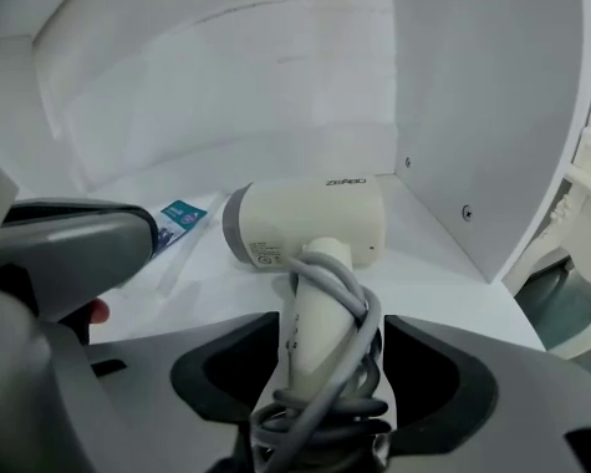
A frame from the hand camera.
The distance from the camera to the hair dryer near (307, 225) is 12.2 cm.
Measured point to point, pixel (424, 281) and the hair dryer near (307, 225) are 10.8 cm apart.
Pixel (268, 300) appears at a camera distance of 15.7 cm.
